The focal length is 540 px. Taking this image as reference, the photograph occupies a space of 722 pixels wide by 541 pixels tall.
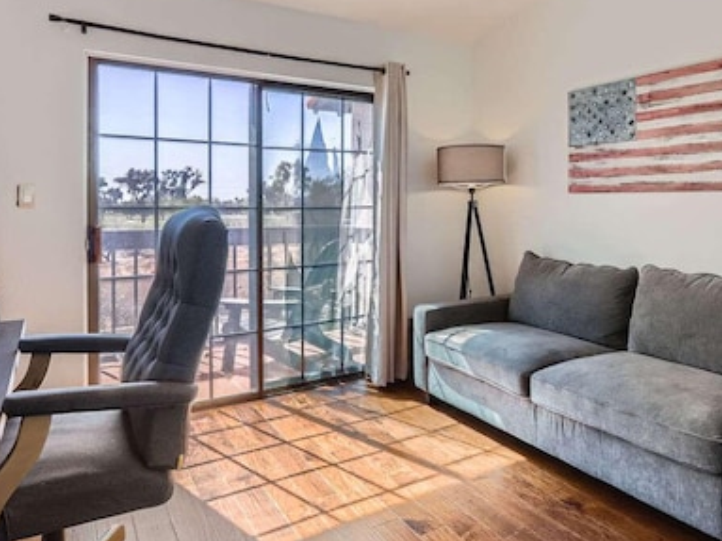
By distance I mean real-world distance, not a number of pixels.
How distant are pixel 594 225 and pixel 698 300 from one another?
92cm

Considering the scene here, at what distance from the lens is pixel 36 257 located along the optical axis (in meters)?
2.91

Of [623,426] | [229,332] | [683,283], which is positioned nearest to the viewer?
[623,426]

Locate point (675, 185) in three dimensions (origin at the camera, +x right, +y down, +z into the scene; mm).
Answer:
(1672, -446, 2595)

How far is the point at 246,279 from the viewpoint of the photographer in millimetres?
3473

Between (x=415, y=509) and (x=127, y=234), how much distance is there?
211 centimetres

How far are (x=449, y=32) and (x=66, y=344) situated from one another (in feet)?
10.3

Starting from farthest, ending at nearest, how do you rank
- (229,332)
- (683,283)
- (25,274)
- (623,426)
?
(229,332)
(25,274)
(683,283)
(623,426)

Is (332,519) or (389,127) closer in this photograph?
(332,519)

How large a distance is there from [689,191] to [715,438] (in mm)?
1385

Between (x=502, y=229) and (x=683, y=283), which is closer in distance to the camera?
(x=683, y=283)

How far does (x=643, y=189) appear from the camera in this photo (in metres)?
2.77

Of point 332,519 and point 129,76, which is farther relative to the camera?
point 129,76

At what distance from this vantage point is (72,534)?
87.2 inches

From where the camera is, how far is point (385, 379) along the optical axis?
11.9 ft

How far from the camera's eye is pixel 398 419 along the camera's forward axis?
10.3 ft

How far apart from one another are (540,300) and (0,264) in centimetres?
277

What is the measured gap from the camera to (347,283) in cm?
380

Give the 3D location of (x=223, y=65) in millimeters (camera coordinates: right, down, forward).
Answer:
(-776, -1200, 3165)

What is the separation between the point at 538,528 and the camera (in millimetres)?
2035

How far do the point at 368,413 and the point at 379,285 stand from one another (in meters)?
0.83

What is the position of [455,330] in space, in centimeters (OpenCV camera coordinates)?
(57, 35, 314)

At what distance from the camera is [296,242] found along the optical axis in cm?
360
